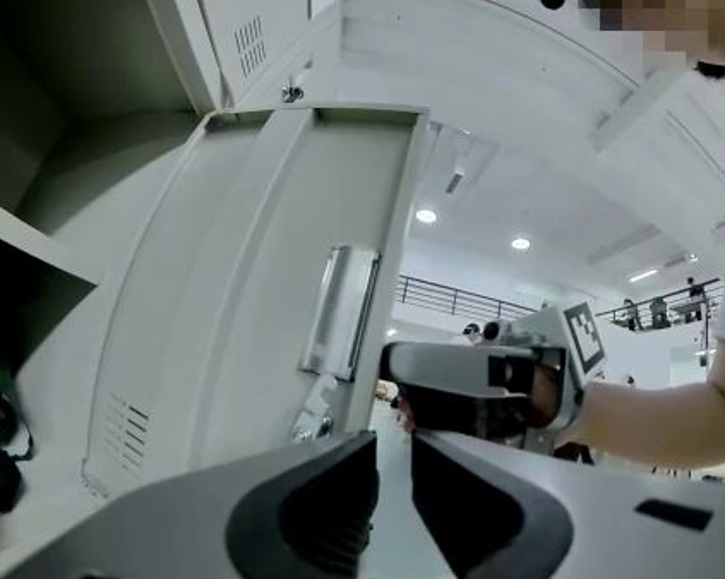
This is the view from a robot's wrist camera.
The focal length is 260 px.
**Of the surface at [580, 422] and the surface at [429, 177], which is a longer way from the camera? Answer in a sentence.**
Between the surface at [429, 177] and the surface at [580, 422], the one that lies farther from the camera is the surface at [429, 177].

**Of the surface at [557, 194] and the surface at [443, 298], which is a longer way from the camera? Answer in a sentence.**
Between the surface at [443, 298] and the surface at [557, 194], the one that lies farther from the camera is the surface at [443, 298].

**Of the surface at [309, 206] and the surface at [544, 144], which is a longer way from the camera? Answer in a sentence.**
Between the surface at [544, 144] and the surface at [309, 206], the one that lies farther from the camera is the surface at [544, 144].

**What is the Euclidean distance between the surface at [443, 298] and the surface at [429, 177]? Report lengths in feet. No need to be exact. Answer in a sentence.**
The surface at [443, 298] and the surface at [429, 177] are 9 feet apart.

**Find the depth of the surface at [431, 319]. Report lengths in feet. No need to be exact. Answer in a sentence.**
The surface at [431, 319] has a depth from the camera of 19 feet.

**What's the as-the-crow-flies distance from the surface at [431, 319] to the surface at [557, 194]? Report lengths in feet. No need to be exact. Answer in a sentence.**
distance from the surface at [431, 319] to the surface at [557, 194] is roughly 12 feet

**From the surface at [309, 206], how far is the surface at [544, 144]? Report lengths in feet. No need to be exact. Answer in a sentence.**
The surface at [309, 206] and the surface at [544, 144] are 6 feet apart.

